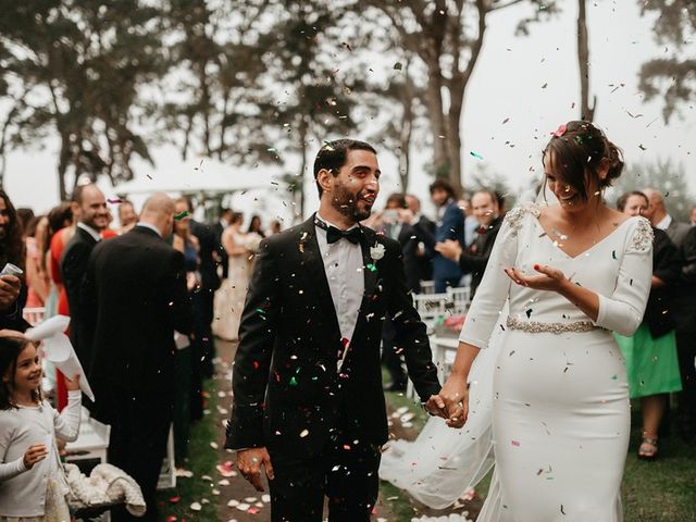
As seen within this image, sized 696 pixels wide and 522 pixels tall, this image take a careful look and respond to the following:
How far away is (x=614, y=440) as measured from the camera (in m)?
2.92

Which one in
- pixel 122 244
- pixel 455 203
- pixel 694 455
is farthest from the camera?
pixel 455 203

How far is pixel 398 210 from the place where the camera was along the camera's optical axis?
30.4 ft

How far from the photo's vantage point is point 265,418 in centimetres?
312

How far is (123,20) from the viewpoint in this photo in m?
24.7

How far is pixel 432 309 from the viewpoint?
8.97 meters

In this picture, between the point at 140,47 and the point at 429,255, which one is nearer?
the point at 429,255

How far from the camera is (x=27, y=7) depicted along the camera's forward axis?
22.6 meters

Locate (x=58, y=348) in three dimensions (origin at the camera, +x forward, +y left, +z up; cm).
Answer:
(407, 152, -46)

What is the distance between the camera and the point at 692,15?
8664 millimetres

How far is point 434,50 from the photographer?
572 inches

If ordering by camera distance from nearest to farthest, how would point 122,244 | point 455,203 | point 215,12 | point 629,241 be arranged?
point 629,241 < point 122,244 < point 455,203 < point 215,12

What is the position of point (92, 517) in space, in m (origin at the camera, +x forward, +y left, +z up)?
(4.18, 1.37, -1.38)

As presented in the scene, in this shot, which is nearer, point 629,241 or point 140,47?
point 629,241

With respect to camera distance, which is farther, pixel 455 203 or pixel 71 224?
pixel 455 203

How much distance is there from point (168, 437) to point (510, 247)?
3.12 meters

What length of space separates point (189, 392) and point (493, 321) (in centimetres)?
498

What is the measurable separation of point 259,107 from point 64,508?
24.5m

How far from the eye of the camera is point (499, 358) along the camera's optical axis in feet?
10.4

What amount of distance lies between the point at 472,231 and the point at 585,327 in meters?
7.47

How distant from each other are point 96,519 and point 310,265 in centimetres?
246

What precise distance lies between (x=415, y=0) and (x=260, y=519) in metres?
11.5

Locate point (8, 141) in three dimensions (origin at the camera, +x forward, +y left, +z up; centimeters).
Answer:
(2652, 1157, 405)
